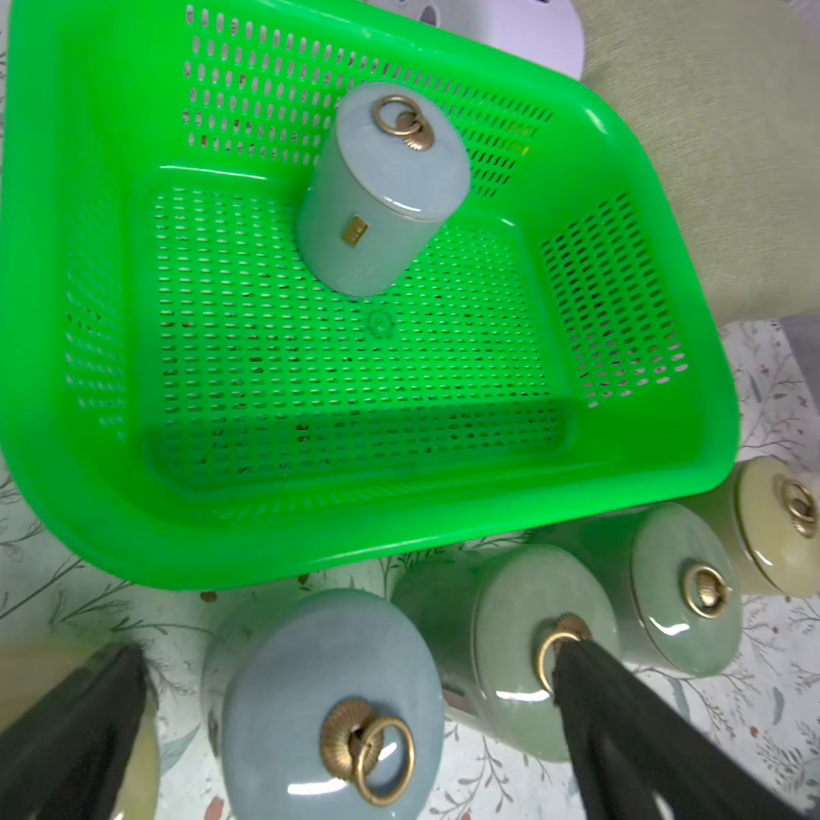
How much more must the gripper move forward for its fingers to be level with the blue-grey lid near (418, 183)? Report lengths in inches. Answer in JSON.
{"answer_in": 8}
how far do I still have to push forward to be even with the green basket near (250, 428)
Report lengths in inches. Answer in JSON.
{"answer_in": 6}
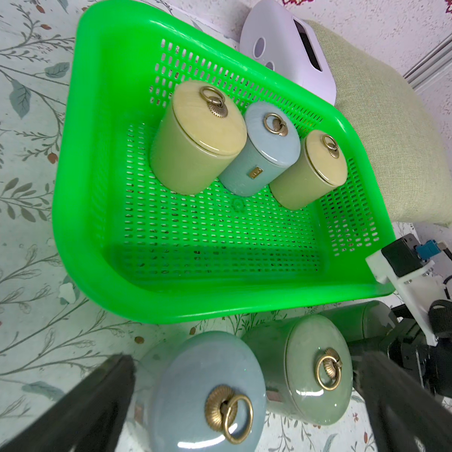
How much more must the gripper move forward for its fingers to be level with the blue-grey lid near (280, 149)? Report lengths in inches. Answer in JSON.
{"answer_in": 9}
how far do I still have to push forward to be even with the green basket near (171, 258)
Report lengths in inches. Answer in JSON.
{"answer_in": 6}
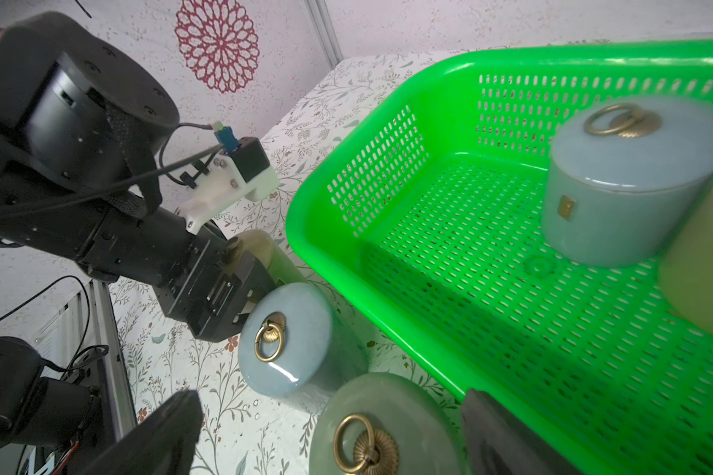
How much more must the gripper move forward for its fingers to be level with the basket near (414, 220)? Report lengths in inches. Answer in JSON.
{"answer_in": 10}
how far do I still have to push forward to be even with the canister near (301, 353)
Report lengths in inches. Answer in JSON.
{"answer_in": 3}
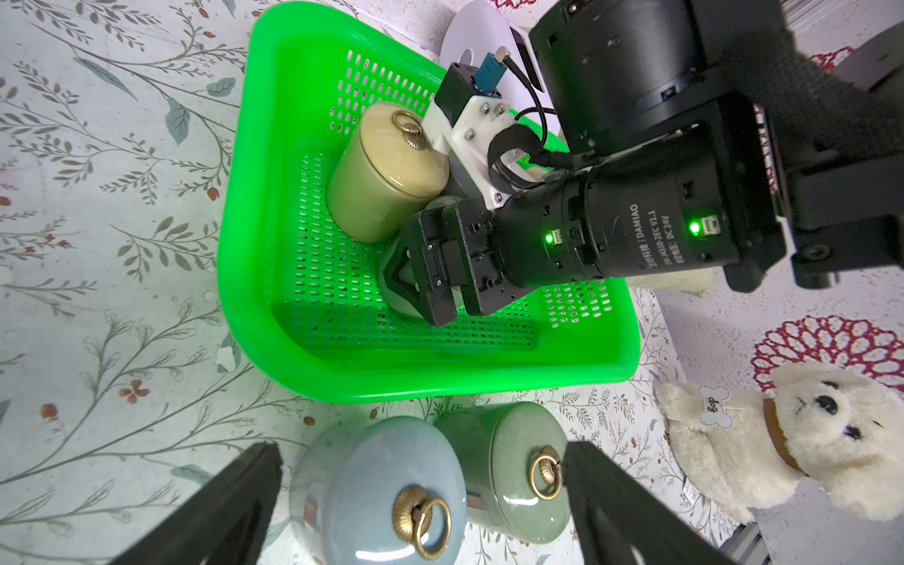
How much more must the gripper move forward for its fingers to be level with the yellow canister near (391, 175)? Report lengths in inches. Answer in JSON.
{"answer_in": 7}
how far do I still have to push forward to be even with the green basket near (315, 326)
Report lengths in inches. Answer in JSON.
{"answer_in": 6}
